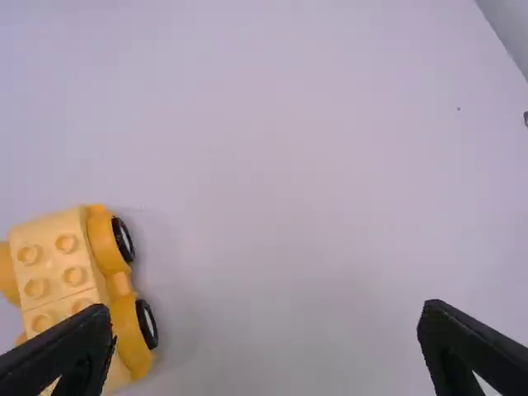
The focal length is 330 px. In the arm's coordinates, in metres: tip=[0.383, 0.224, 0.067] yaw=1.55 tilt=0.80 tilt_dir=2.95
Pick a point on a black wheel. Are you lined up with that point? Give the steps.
Black wheel: pixel (145, 317)
Where the gripper would land if lowered vertically: (238, 317)
Gap right in the image ≈ -0.050 m
Gap up in the image ≈ 0.000 m
Image right, in the arm's axes = (cos(yaw), sin(yaw)) = (cos(1.55), sin(1.55)) = (0.021, 1.000)
Image up, in the arm's axes = (-sin(yaw), cos(yaw)) = (-1.000, 0.021)
Move = gap right · image right + gap up · image up = -0.050 · (0.021, 1.000) + 0.000 · (-1.000, 0.021) = (-0.001, -0.050) m
Goal = tip + move = (0.383, 0.224) + (-0.001, -0.050) = (0.382, 0.174) m
Distance to move = √((-0.001)² + (-0.050)²) = 0.050 m
Lined up (within 0.02 m)? 0.050 ≥ 0.02, so no
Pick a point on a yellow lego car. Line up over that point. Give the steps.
Yellow lego car: pixel (64, 260)
Where the gripper would land if lowered vertically: (238, 317)
Gap right in the image ≈ -0.087 m
Gap up in the image ≈ 0.025 m
Image right, in the arm's axes = (cos(yaw), sin(yaw)) = (cos(1.55), sin(1.55)) = (0.021, 1.000)
Image up, in the arm's axes = (-sin(yaw), cos(yaw)) = (-1.000, 0.021)
Move = gap right · image right + gap up · image up = -0.087 · (0.021, 1.000) + 0.025 · (-1.000, 0.021) = (-0.027, -0.086) m
Goal = tip + move = (0.383, 0.224) + (-0.027, -0.086) = (0.356, 0.138) m
Distance to move = √((-0.027)² + (-0.086)²) = 0.090 m
Already lined up (within 0.02 m)? 0.090 ≥ 0.02, so no
